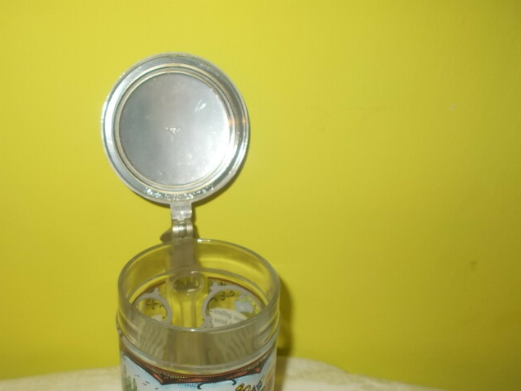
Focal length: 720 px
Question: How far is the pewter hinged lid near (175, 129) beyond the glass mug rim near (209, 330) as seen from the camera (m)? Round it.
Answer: Roughly 0.05 meters.

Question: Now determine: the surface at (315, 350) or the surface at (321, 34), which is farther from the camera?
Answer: The surface at (315, 350).

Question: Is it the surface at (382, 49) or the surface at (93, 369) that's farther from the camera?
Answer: The surface at (93, 369).

